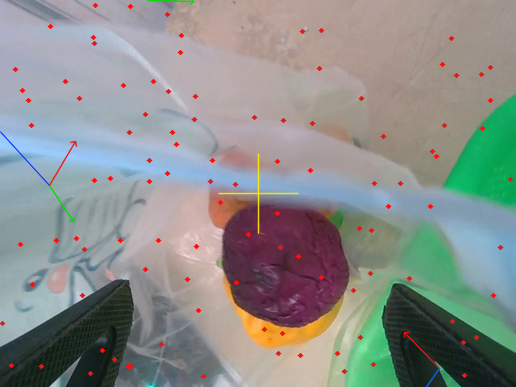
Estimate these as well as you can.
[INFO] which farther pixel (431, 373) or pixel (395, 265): pixel (395, 265)
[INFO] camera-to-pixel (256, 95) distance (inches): 14.7
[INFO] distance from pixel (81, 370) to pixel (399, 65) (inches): 12.6
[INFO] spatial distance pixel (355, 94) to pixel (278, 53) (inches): 4.4
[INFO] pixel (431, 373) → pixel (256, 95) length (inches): 13.2
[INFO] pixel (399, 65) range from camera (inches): 11.5
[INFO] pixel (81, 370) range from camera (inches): 3.2
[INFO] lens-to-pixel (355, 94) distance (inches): 12.3
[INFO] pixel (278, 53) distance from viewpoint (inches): 14.4
